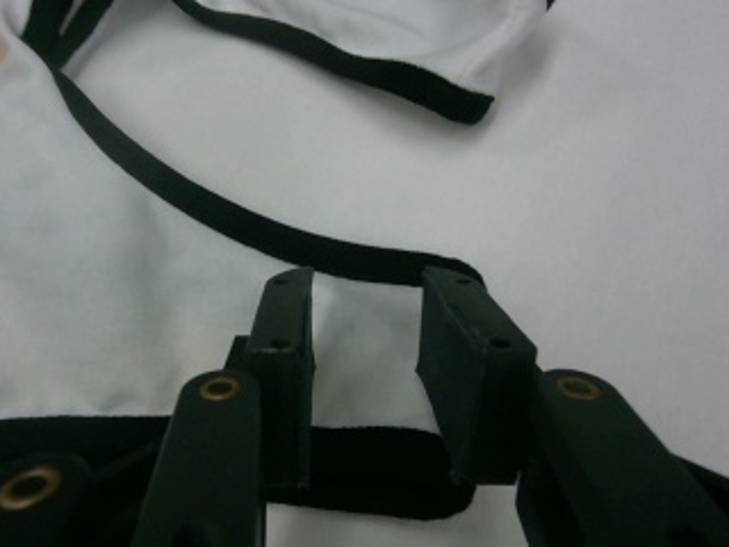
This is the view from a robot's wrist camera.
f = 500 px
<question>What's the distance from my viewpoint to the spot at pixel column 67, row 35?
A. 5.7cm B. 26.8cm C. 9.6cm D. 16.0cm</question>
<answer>D</answer>
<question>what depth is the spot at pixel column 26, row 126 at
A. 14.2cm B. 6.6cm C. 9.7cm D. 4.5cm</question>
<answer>A</answer>
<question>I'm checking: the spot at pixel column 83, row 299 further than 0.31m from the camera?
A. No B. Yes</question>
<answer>A</answer>
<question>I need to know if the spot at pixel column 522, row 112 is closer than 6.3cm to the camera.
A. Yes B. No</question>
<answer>B</answer>
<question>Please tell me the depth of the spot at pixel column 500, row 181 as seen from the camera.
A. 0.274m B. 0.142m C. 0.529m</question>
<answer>B</answer>
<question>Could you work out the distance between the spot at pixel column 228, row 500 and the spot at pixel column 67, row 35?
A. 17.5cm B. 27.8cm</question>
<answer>A</answer>
